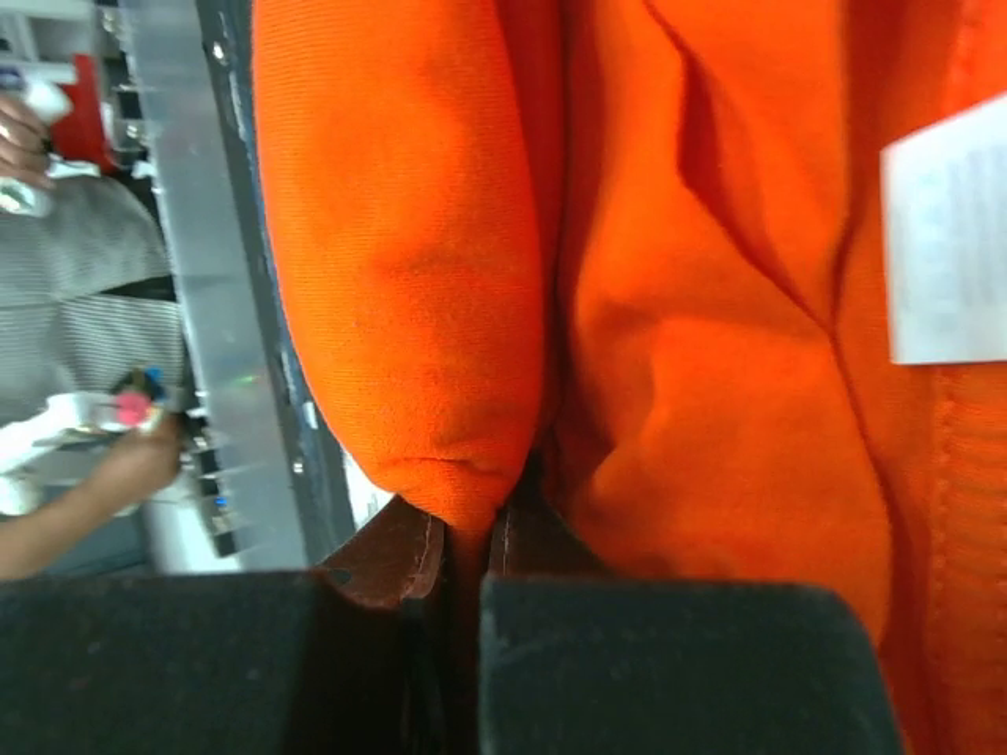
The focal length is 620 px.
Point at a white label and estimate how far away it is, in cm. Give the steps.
Position in the image: (944, 236)
Endpoints: (944, 120), (944, 364)
Apparent span = 364 - 120 = 244 px
Physical span: about 2.6 cm
Depth = focal length * physical span / apparent span = 620 * 2.6 / 244 = 6.6 cm
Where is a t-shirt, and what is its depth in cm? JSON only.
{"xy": [394, 268], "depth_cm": 9.5}
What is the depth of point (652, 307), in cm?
9.8
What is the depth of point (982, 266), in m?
0.064
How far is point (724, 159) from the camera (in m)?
0.090
